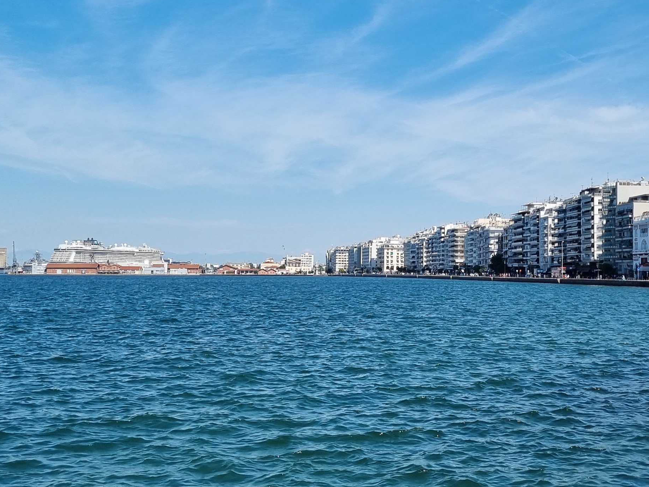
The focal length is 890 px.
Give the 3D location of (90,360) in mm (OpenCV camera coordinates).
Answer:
(-8007, 4044, 33098)

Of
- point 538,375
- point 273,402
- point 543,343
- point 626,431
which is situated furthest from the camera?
point 543,343

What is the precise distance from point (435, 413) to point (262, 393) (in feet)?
18.3

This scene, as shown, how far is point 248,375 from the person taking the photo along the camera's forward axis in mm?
27239

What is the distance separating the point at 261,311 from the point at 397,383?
48285 mm

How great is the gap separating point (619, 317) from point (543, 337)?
58.1 ft

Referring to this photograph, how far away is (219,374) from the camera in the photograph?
91.1 feet

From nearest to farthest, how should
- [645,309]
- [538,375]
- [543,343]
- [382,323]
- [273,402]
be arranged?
1. [273,402]
2. [538,375]
3. [543,343]
4. [382,323]
5. [645,309]

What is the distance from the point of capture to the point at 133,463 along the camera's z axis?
49.7ft

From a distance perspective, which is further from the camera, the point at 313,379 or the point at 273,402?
the point at 313,379

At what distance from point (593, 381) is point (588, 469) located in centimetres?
1097

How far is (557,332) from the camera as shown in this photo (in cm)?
4261

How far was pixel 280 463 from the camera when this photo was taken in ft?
48.0

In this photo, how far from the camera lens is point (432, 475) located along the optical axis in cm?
1333

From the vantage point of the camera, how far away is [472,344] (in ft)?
121

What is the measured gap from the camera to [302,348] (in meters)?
36.8

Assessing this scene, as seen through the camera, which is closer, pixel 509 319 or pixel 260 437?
pixel 260 437

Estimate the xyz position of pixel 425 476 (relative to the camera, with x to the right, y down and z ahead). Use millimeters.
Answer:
(1530, 3452, 13296)

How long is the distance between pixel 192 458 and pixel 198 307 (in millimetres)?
64808

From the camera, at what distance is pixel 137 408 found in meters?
21.2

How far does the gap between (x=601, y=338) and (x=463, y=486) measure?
2792 cm

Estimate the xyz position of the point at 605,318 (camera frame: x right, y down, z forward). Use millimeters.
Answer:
(17836, 4852, 54698)
